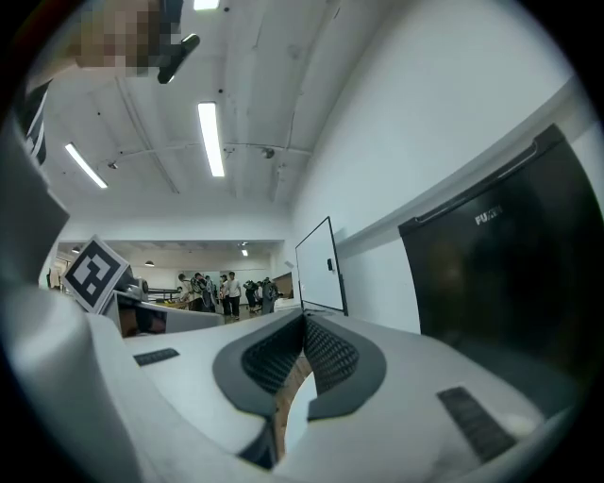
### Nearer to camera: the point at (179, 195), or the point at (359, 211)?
The point at (359, 211).

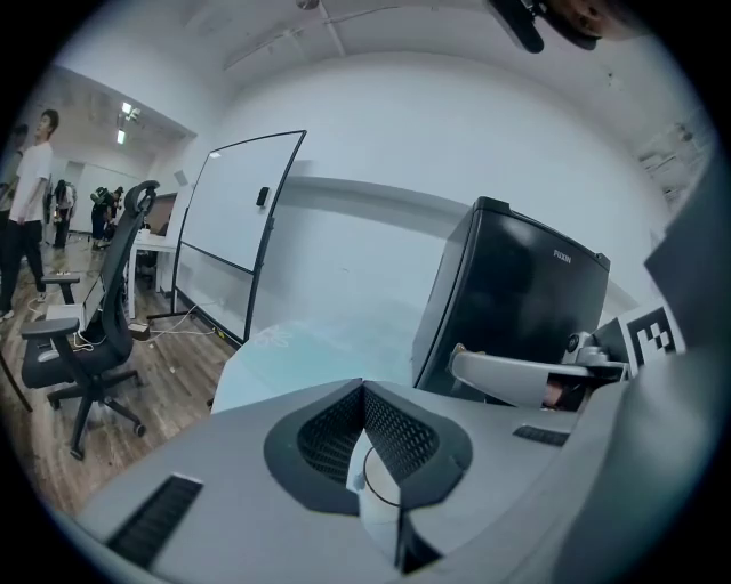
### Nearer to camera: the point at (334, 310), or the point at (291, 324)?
The point at (291, 324).

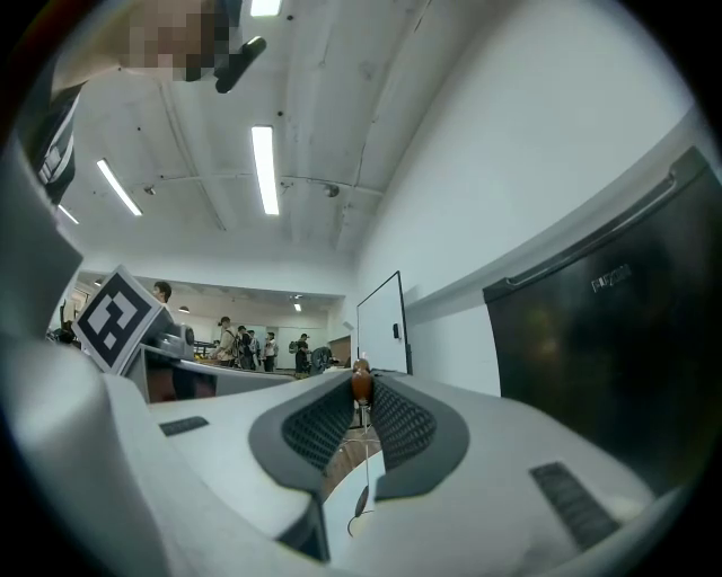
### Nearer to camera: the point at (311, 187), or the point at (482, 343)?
The point at (482, 343).

